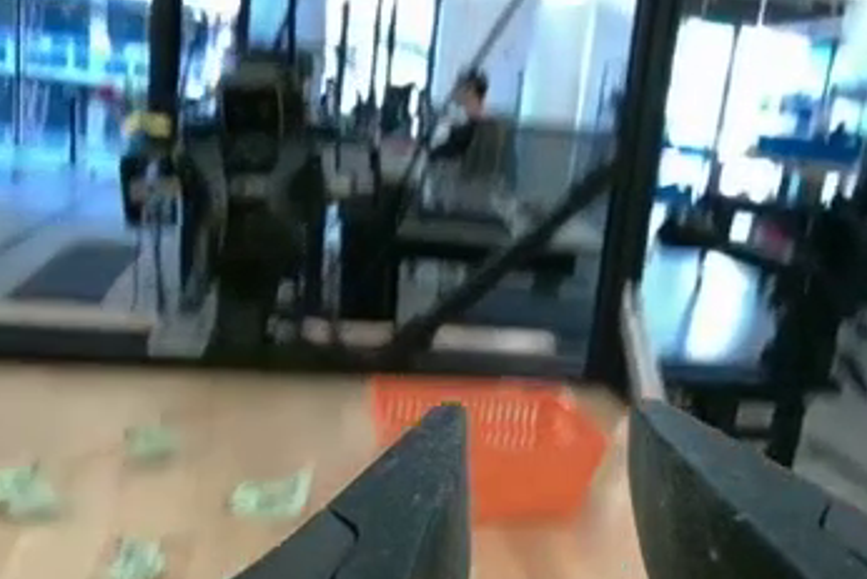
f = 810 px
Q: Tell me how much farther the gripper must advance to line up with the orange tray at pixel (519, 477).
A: About 36.0 centimeters along the axis.
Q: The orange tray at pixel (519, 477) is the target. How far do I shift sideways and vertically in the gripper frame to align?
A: The gripper should go 2.3 centimeters to the right and 24.5 centimeters down.
